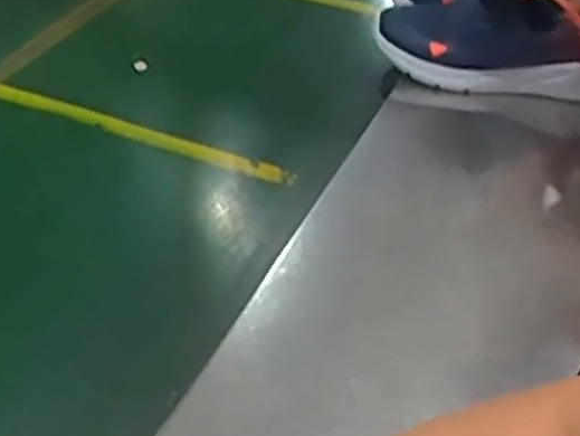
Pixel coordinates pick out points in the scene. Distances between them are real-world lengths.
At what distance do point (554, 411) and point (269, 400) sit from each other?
0.868ft

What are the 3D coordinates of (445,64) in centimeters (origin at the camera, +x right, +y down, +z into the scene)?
(15.9, -15.7, 82.3)

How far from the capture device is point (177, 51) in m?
1.05

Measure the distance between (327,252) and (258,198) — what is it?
0.497ft

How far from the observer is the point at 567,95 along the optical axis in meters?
0.80

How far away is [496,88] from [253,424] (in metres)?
0.45

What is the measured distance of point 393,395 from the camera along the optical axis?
0.52m

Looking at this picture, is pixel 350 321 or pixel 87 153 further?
pixel 87 153

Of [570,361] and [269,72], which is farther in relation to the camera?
[269,72]

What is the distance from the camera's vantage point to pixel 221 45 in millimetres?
1015

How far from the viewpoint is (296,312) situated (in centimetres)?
57.3

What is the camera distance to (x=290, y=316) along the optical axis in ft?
1.87

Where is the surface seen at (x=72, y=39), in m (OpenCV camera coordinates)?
(-0.299, -0.245, 1.120)

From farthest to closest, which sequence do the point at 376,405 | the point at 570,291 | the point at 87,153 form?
the point at 87,153, the point at 570,291, the point at 376,405

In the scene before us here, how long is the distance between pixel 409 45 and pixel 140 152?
0.30m

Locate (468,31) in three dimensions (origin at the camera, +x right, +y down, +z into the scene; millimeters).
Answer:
(183, -190, 820)

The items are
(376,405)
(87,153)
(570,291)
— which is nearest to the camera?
(376,405)

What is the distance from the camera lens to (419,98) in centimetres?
85.3

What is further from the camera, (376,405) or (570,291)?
(570,291)

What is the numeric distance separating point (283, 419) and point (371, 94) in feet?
1.52

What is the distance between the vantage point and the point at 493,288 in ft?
1.87

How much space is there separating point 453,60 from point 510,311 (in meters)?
0.34

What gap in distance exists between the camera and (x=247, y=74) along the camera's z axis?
3.281ft
